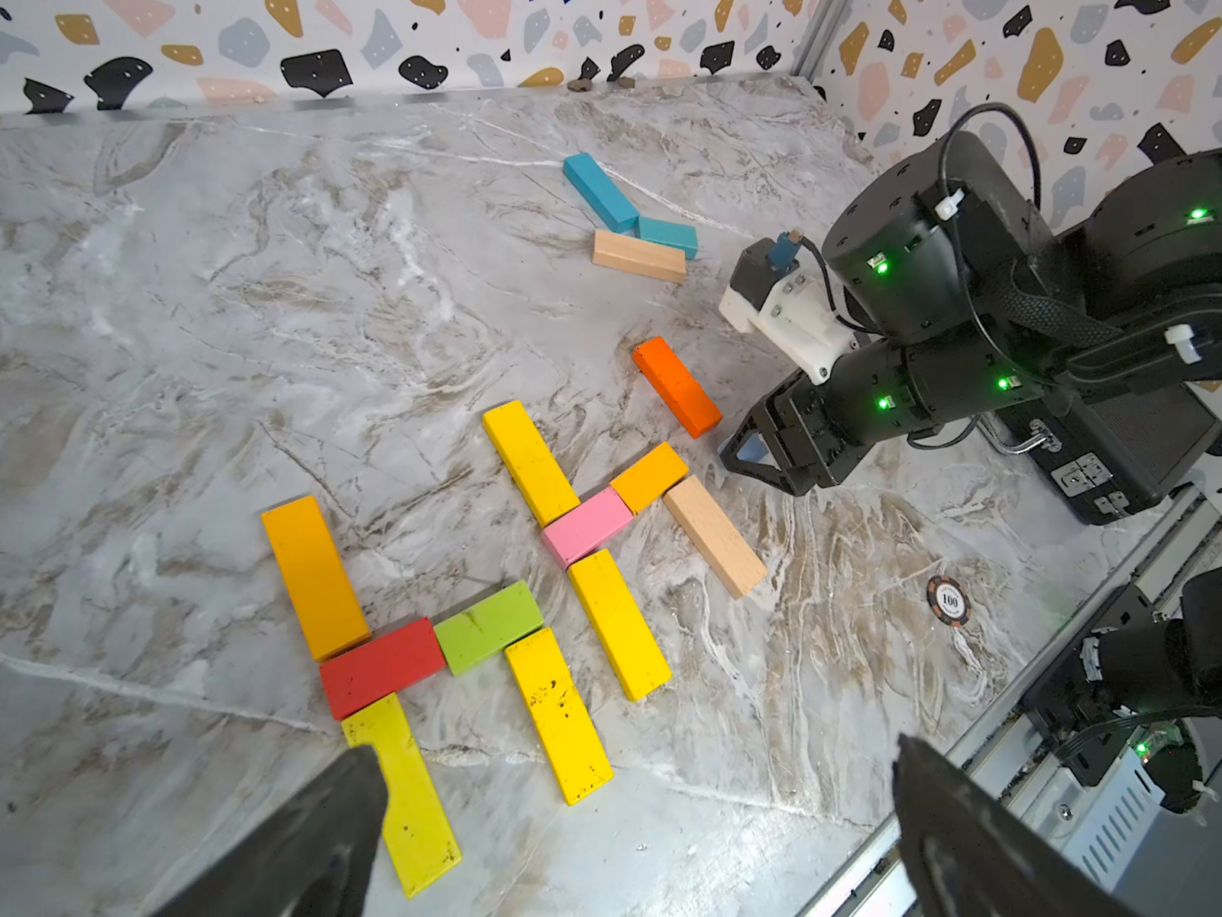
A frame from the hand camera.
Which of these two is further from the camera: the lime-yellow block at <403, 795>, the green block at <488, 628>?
The green block
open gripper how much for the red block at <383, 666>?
31 mm
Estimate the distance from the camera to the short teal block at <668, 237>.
511 mm
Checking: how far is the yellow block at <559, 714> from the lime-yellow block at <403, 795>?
87 mm
